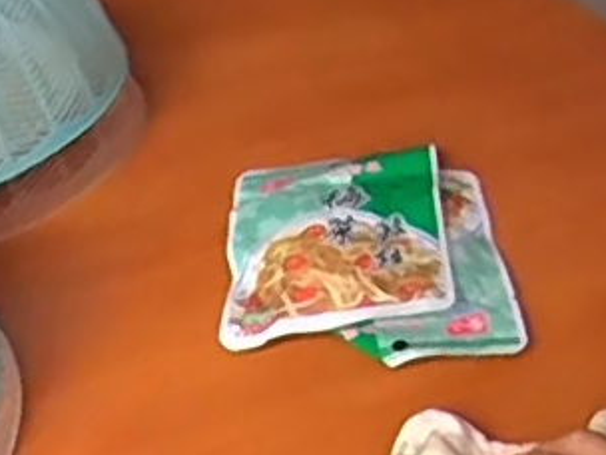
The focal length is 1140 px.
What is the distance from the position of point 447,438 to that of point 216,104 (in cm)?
32.9

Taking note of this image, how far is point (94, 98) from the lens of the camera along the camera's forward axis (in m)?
0.643

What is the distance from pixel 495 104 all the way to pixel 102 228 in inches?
9.30

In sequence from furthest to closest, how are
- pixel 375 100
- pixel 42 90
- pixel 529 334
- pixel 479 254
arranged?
1. pixel 375 100
2. pixel 42 90
3. pixel 479 254
4. pixel 529 334

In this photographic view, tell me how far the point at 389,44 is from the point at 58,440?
0.327 meters

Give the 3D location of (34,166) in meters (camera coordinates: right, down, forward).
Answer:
(-0.145, -0.033, 0.621)

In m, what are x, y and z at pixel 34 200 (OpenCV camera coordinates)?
(-0.146, -0.015, 0.625)

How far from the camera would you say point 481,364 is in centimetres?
50.0

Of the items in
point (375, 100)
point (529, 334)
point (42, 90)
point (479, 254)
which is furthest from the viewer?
point (375, 100)

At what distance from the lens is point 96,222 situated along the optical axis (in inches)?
24.84

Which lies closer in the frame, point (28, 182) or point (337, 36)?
point (28, 182)

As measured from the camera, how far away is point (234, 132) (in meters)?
0.706

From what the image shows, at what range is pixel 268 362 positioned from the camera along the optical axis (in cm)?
51.6

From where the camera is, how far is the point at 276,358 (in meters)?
0.516

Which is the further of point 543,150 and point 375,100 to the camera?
point 375,100

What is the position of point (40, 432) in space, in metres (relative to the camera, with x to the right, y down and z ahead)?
(-0.116, 0.091, 0.507)

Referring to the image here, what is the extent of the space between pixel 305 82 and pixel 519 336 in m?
0.263

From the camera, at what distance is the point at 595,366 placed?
0.508 metres

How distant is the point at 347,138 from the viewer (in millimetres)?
691

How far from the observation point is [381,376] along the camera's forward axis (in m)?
0.502

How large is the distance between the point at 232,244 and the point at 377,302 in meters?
0.103

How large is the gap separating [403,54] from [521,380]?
0.854ft

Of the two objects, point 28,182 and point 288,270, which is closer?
point 288,270
